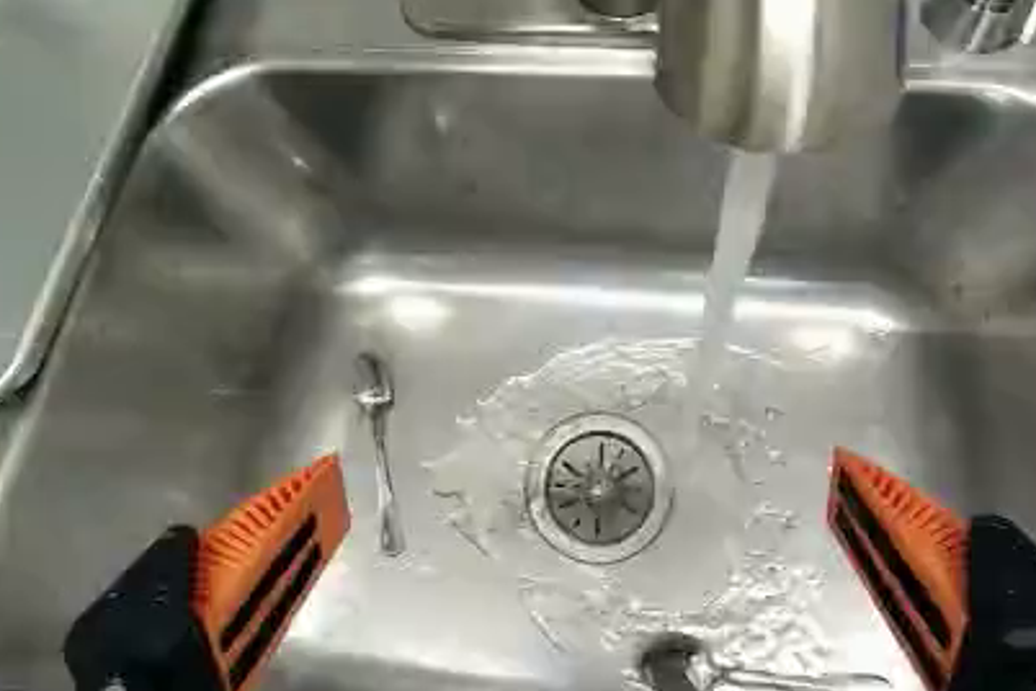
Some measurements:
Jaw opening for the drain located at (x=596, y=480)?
That'd be about 10 cm.
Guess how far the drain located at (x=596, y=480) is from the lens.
It's 46 cm away.
